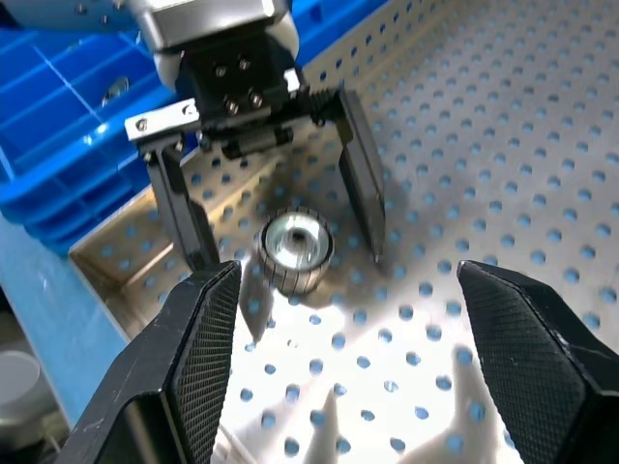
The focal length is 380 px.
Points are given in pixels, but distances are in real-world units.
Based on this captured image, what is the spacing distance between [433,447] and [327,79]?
0.211 meters

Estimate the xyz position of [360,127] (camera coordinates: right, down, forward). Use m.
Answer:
(0.026, -0.048, 0.172)

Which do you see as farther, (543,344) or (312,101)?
(312,101)

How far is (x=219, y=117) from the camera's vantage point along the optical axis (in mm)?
156

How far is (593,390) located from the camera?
0.056 m

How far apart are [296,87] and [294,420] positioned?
5.36 inches

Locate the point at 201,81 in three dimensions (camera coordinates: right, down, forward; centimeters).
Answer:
(-4.0, -5.9, 14.9)

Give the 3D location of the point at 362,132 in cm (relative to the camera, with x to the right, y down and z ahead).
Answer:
(2.6, -4.5, 17.2)

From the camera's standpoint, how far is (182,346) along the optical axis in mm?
65

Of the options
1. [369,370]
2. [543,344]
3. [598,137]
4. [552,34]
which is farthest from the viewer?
[552,34]

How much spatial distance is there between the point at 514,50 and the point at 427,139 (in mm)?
97

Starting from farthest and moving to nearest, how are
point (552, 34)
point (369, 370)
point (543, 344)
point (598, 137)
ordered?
point (552, 34) → point (598, 137) → point (369, 370) → point (543, 344)

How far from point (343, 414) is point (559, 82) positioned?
22.6cm

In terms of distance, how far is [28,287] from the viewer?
220 mm

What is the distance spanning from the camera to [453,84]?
243 millimetres

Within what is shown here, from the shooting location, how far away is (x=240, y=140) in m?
0.193

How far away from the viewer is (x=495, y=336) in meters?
0.083

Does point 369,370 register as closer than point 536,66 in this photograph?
Yes

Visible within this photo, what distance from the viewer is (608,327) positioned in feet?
0.500

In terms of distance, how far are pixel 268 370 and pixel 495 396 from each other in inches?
4.04

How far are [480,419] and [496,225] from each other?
9.0 centimetres

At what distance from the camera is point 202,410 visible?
0.230 feet

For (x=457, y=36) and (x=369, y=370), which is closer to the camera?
(x=369, y=370)
